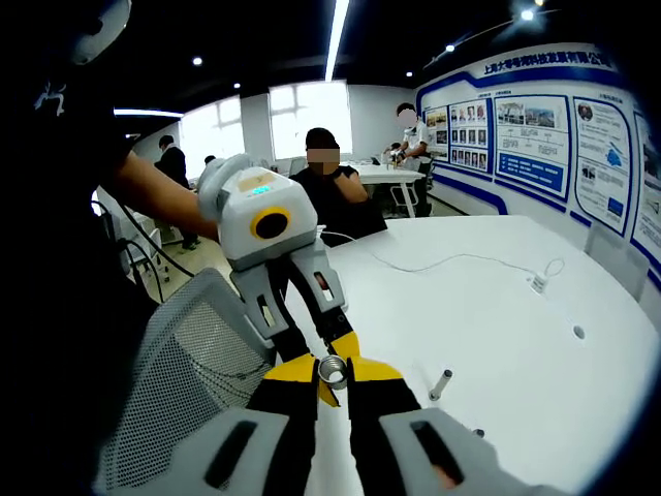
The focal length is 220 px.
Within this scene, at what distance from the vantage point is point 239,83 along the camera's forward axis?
291.3 cm

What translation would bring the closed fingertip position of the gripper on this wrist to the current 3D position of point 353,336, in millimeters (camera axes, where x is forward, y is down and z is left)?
(27, -3, -10)

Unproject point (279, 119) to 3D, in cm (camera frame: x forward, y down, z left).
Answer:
(372.8, -280.1, 112.4)

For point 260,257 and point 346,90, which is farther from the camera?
point 346,90

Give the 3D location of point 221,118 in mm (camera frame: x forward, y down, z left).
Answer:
(3537, -2969, 2428)

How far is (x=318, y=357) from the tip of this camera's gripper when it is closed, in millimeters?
198

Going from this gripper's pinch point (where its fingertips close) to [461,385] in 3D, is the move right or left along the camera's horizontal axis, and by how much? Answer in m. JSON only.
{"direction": "right", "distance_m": 0.170}

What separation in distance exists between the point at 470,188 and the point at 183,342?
3604mm

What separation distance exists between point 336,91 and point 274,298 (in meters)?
4.76

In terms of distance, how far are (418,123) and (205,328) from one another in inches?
111.67

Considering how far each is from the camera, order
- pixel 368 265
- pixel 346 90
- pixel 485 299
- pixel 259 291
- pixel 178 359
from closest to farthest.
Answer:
pixel 259 291
pixel 178 359
pixel 485 299
pixel 368 265
pixel 346 90

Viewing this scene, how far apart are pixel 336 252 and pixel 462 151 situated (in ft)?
10.83

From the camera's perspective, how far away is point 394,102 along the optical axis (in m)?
3.63

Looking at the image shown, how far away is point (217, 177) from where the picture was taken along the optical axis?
130 mm

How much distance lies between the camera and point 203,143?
3.72 m

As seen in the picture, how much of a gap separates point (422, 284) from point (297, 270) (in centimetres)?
34.6

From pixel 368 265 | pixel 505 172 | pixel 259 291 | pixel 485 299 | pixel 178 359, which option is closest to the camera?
pixel 259 291

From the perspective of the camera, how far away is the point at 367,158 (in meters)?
4.19

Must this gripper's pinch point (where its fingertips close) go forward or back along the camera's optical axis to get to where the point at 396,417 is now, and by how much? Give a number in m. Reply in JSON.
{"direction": "back", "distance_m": 0.075}

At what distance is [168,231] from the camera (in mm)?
2885

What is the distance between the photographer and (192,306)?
228 millimetres

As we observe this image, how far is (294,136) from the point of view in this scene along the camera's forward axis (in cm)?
393.0

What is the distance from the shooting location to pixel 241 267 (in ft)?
0.53

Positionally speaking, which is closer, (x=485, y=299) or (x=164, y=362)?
(x=164, y=362)

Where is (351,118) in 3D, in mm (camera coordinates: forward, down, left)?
(3797, -2809, -354)

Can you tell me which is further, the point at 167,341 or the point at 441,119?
the point at 441,119

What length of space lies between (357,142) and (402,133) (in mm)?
988
